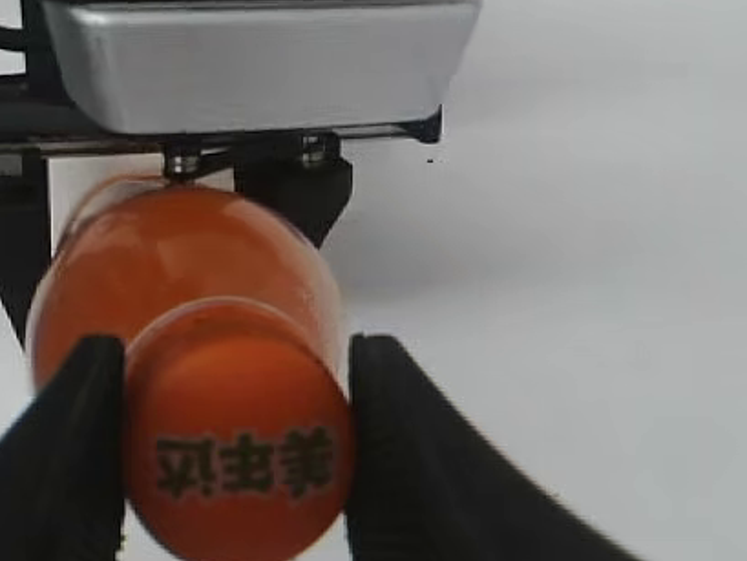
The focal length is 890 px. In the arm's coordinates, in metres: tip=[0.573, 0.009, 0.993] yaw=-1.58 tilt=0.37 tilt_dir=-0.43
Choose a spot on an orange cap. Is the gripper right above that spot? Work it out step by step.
Orange cap: pixel (236, 459)
Going straight down, the gripper lands at: (240, 406)
Error right in the picture: about -0.003 m
Error up in the picture: about -0.002 m
Picture right, in the arm's axes = (cos(yaw), sin(yaw)) = (cos(-1.58), sin(-1.58)) = (-0.009, -1.000)
Picture up, in the arm's axes = (-sin(yaw), cos(yaw)) = (1.000, -0.009)
Move = error right * picture right + error up * picture up = -0.003 * (-0.009, -1.000) + (-0.002) * (1.000, -0.009) = (-0.002, 0.003) m
Goal = tip + move = (0.573, 0.009) + (-0.002, 0.003) = (0.571, 0.012) m
Distance to move = sqrt((-0.002)^2 + 0.003^2) = 0.004 m
Lined up (within 0.02 m)? 0.004 < 0.02, so yes
